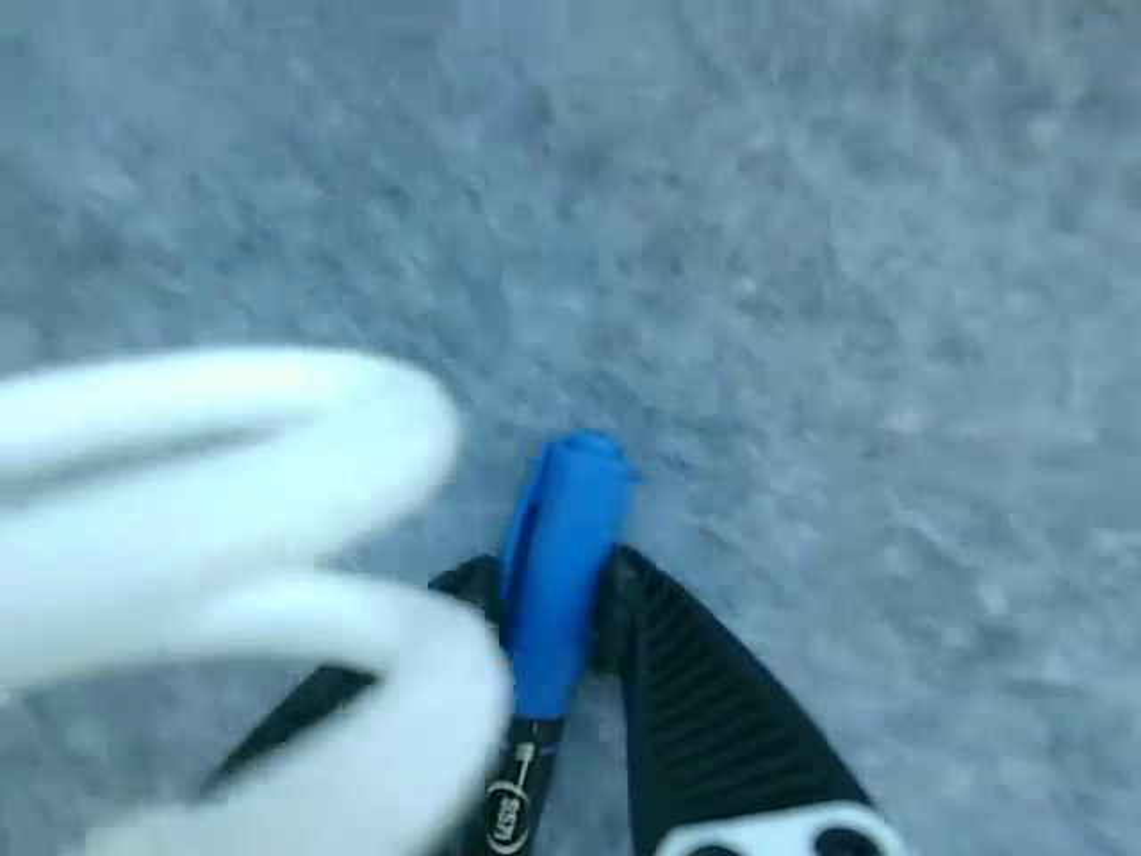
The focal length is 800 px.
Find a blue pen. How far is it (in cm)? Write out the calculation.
Pixel: (564, 534)
Opposite edges: (501, 634), (587, 657)
Span in the image = √((587 - 501)² + (657 - 634)²) = 89 px
True span ≈ 1.3 cm
Distance = focal length · true span / span in the image = 800 · 1.3 / 89 = 11.7 cm
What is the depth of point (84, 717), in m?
0.14
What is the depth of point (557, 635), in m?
0.11
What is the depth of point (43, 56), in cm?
12.1
